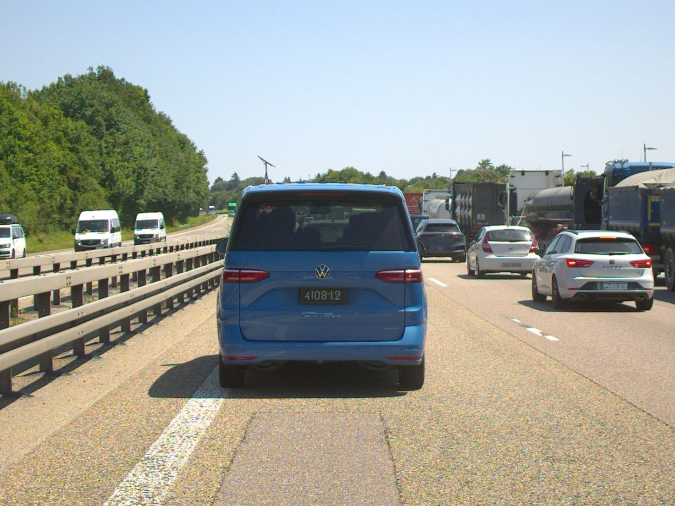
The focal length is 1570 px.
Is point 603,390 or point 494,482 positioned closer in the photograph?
point 494,482

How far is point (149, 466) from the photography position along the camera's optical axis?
32.2ft

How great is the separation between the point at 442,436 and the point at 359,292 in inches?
94.6

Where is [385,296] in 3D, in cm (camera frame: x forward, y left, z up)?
(1343, -41, -37)

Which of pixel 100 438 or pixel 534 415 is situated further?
pixel 534 415

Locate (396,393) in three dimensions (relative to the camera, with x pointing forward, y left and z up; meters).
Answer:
(14.11, -0.53, -1.25)

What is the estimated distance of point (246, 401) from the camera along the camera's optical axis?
13.4 m

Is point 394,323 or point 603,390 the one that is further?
point 603,390

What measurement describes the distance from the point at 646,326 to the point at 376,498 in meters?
15.5

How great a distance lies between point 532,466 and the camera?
32.7 feet

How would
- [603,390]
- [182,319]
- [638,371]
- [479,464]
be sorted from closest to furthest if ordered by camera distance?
[479,464]
[603,390]
[638,371]
[182,319]

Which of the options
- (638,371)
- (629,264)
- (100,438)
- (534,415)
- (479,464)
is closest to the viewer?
(479,464)

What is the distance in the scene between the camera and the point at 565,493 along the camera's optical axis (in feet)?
29.3

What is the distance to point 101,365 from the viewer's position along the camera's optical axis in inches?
665

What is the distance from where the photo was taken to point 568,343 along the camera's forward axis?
19875 millimetres

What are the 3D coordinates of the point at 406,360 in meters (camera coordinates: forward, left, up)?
(13.30, -0.58, -0.91)

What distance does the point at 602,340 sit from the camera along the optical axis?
20738 mm

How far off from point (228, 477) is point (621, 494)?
7.63 ft

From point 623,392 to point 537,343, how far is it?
218 inches

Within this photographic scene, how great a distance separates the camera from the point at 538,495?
884cm

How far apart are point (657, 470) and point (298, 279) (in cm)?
441

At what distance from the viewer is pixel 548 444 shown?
10896 millimetres

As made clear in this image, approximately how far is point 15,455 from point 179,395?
3529 millimetres
